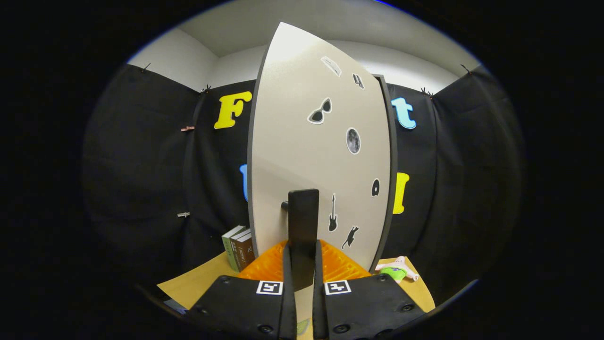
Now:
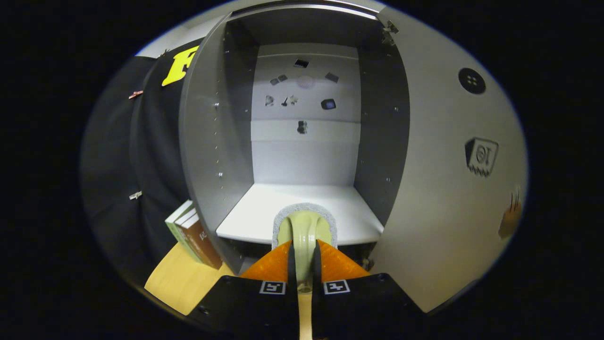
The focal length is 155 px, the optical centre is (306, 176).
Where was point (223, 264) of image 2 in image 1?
hidden
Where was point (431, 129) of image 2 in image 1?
[389, 188]
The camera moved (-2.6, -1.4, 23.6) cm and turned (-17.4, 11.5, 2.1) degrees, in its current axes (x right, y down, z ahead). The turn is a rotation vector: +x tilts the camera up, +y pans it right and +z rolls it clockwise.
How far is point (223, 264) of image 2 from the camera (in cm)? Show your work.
Match in image 1: hidden, so can't triangulate
Depth by eye ≈ 43.5 cm
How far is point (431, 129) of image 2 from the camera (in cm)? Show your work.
Match in image 1: (389, 188)
Lens distortion: too large to triangulate
Depth by eye ≈ 14.2 cm
